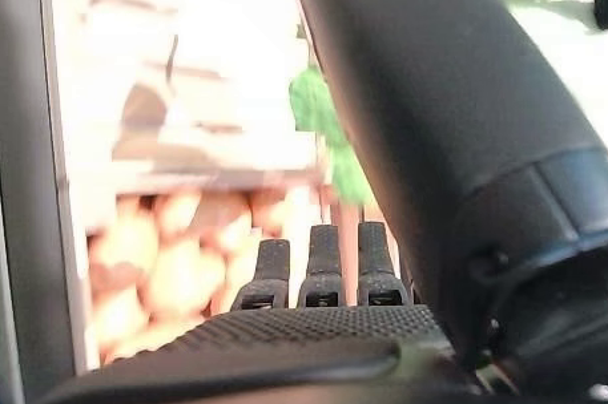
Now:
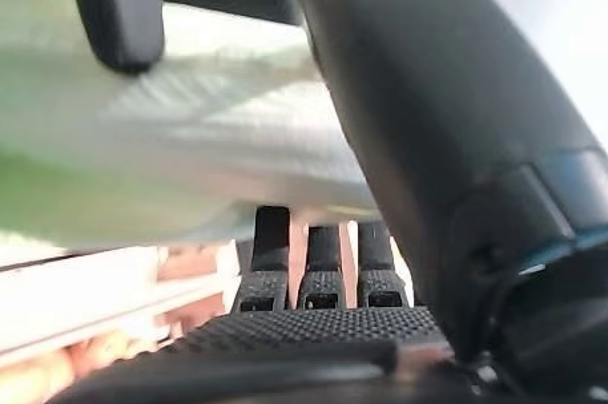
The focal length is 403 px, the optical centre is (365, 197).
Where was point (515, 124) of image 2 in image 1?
on the gripper
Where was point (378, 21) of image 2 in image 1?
on the gripper
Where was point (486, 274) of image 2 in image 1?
on the gripper
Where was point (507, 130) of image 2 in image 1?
on the gripper
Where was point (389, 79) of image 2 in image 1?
on the gripper
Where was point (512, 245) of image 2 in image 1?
on the gripper
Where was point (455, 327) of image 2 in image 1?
on the gripper
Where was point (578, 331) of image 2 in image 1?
on the gripper
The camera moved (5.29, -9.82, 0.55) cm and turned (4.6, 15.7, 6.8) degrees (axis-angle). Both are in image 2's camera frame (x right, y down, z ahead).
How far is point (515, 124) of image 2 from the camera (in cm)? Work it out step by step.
Same point in image 1: it moves with the camera, so can't triangulate
Estimated depth ≈ 5.7 cm
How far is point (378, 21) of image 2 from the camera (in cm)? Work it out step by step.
Same point in image 1: it moves with the camera, so can't triangulate
Estimated depth ≈ 7.0 cm
